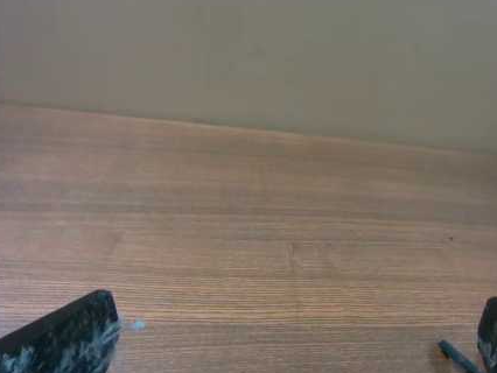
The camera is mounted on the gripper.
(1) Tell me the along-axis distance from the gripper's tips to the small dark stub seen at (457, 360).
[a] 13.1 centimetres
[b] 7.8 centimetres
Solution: a
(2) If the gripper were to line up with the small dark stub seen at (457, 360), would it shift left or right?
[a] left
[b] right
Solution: b
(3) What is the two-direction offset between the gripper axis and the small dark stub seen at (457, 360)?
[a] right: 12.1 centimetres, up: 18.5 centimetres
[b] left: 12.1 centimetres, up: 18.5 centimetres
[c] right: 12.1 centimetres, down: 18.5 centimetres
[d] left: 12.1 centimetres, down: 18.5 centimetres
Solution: c
